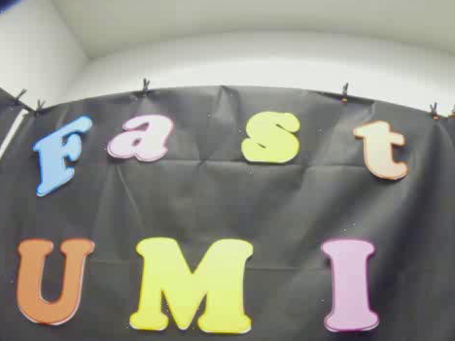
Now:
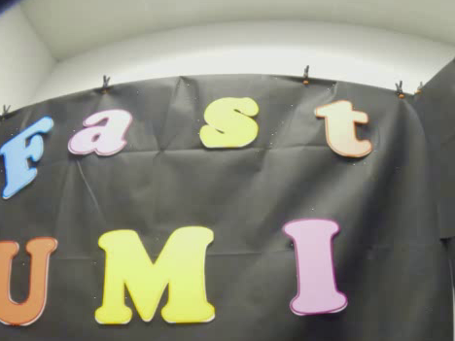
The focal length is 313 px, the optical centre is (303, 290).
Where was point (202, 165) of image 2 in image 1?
[243, 179]
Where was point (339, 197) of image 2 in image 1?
[375, 218]
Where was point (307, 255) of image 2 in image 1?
[343, 273]
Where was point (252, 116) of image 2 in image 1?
[293, 132]
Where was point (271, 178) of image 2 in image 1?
[310, 196]
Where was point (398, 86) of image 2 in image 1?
[432, 108]
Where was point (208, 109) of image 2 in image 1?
[250, 122]
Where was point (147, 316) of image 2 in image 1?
[183, 324]
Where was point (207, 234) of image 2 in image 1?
[247, 248]
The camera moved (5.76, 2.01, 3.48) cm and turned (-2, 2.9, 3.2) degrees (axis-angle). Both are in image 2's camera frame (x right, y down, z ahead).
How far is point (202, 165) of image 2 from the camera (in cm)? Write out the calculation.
In image 1: (243, 179)
Lens distortion: too large to triangulate
Estimated depth ≈ 88.6 cm
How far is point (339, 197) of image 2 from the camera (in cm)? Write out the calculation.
In image 1: (375, 218)
Lens distortion: too large to triangulate
Estimated depth ≈ 95.2 cm
